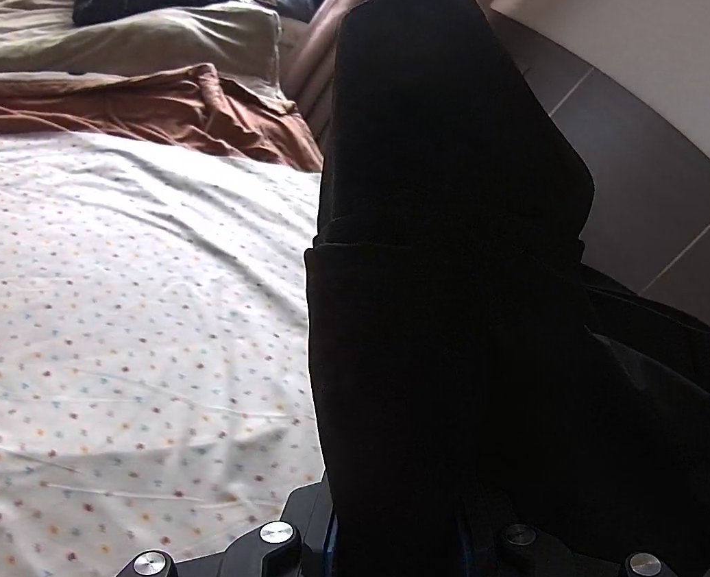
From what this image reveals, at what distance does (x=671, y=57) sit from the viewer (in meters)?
0.998

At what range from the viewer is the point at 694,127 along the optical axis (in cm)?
95.8

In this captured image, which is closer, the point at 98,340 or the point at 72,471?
the point at 72,471

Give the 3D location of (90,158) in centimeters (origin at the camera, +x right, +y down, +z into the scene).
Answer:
(-39.6, -20.6, 52.2)

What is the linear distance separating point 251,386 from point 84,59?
71.8 cm

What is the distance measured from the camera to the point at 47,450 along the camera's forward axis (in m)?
0.255

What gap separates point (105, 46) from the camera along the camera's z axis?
62.6cm

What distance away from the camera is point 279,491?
0.346m

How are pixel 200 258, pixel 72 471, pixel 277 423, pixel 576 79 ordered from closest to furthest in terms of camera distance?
pixel 72 471
pixel 277 423
pixel 200 258
pixel 576 79

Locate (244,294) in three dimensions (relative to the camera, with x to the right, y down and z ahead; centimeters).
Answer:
(-13.8, 0.5, 51.5)

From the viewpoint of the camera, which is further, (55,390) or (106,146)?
(106,146)

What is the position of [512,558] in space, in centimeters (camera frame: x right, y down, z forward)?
(3.0, 5.1, 6.5)

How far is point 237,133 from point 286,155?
0.371 feet

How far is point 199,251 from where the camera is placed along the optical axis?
0.527 metres

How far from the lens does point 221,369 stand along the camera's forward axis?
0.416m

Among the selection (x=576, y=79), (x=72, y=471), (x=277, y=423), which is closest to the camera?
(x=72, y=471)

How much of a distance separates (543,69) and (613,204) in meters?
0.625

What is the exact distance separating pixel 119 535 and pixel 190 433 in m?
0.119

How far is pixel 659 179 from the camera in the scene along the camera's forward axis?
3.453 ft

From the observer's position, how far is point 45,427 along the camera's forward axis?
0.268m

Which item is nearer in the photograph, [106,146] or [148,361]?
[148,361]

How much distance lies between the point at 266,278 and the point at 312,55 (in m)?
1.141

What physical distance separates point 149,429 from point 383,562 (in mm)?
316
